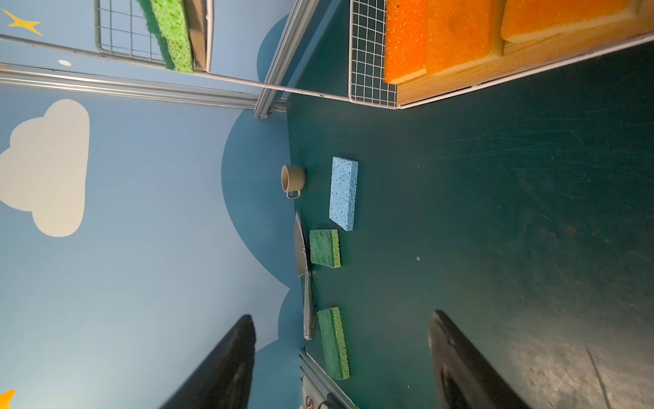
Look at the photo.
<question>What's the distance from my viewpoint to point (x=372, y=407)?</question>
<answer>Approx. 0.452 m.</answer>
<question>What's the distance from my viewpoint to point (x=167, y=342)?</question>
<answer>Approx. 0.687 m.</answer>
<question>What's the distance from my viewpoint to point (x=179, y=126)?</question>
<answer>Approx. 0.744 m.</answer>
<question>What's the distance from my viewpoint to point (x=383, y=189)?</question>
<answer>Approx. 0.388 m.</answer>
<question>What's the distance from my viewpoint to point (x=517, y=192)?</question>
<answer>Approx. 0.219 m.</answer>
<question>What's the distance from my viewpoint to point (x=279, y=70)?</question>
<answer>Approx. 0.606 m.</answer>
